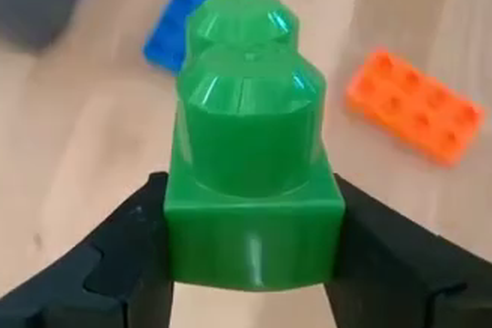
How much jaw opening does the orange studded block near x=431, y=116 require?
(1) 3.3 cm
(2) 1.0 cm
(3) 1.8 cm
1
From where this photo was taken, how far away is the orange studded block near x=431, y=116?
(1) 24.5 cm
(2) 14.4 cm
1
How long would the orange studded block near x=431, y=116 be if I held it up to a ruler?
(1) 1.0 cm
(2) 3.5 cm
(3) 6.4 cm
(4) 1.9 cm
3
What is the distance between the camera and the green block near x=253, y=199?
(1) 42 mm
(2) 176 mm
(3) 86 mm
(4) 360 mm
3
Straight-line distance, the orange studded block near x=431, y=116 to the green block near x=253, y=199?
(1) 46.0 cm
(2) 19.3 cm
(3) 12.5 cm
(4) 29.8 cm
2
